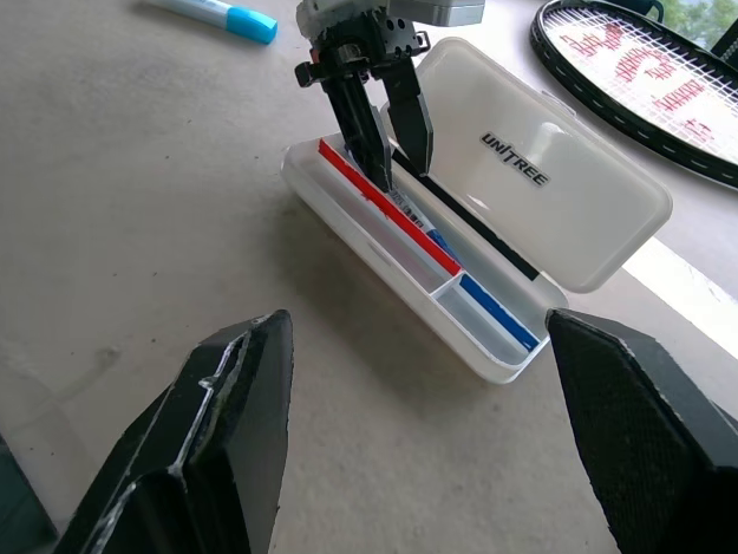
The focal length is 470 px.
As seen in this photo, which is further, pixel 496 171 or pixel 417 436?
pixel 496 171

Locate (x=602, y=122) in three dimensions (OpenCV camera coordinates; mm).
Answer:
(241, -160, 476)

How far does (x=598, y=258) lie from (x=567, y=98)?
28.2cm

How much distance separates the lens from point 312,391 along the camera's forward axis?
0.746 ft

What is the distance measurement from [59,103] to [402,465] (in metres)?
0.309

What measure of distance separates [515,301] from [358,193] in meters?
0.118

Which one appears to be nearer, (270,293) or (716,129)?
(270,293)

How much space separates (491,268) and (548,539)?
0.150 meters

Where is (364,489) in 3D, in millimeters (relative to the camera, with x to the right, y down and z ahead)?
(-2, 95, 207)

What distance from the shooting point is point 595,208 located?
0.890 feet

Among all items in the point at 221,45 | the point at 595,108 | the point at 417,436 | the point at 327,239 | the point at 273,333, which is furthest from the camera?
the point at 595,108

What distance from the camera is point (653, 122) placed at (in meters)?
0.462

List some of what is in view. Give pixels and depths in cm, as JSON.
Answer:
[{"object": "red marker", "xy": [370, 197], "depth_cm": 29.3}, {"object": "blue-capped stick", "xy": [213, 11], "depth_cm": 37.9}]

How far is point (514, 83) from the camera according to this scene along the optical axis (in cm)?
28.7

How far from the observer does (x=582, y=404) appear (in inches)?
3.39

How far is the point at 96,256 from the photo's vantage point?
0.243 metres

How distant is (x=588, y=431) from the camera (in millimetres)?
83

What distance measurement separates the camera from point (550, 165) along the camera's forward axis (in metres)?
0.279
